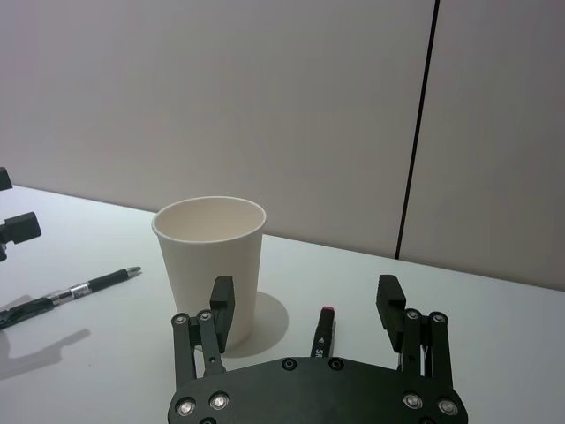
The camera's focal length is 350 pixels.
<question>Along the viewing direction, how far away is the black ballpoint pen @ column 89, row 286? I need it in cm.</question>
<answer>35.9 cm</answer>
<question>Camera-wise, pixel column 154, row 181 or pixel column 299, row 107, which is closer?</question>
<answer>pixel column 299, row 107</answer>
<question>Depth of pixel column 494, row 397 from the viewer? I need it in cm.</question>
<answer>25.8 cm</answer>
